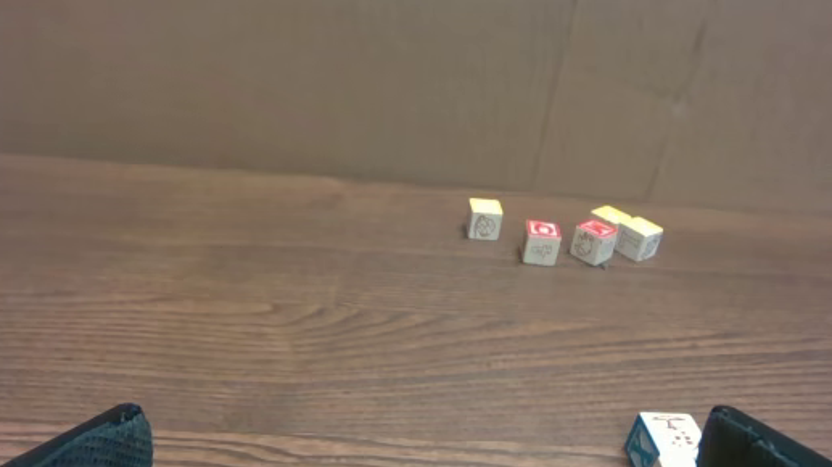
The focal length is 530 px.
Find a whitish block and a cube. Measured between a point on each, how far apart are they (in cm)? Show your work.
Whitish block: at (638, 234), depth ≈ 49.8 cm
Cube: at (541, 245), depth ≈ 47.8 cm
Difference in the image plane ≈ 9.8 cm
Depth difference = 49.8 − 47.8 = 2.0 cm
Total distance = √(difference in the image plane² + depth difference²) = √(9.8² + 2.0²) = 10.0 cm
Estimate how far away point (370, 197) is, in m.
0.582
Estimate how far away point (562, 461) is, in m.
0.297
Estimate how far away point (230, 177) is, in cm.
59.2
